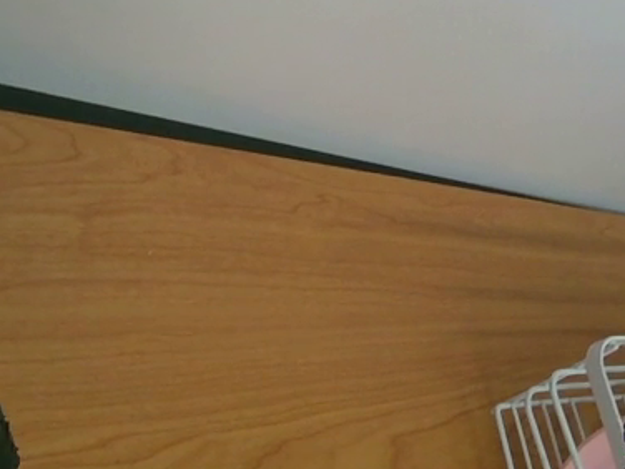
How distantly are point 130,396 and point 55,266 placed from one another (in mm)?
77

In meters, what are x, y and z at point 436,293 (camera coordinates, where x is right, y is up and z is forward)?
(0.088, -0.042, 0.467)

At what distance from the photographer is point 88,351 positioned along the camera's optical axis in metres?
0.327

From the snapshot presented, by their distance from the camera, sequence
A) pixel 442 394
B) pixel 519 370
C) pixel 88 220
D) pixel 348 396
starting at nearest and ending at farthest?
1. pixel 88 220
2. pixel 348 396
3. pixel 442 394
4. pixel 519 370

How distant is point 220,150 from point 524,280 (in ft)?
0.875

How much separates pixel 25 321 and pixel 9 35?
15.7 cm

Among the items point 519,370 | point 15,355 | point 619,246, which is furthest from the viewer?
point 619,246

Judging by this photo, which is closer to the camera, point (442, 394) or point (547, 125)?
point (442, 394)

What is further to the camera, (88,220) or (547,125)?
(547,125)

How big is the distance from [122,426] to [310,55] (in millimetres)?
233

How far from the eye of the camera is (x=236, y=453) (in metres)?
0.344

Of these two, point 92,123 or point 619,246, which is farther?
point 619,246

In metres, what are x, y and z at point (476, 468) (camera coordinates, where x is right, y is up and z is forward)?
(0.103, -0.147, 0.417)

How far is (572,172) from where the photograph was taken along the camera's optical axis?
567 mm

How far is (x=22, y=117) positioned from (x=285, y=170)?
0.168m

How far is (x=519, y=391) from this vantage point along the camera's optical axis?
0.465 metres

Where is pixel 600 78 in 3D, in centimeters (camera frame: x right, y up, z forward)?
(19.9, 10.7, 44.4)

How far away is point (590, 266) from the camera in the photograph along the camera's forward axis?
1.886ft

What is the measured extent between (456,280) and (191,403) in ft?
0.741

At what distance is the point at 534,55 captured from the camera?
413 mm

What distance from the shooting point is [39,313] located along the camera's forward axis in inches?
12.70

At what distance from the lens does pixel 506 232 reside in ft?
1.760

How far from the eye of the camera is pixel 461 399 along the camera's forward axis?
43.6 cm
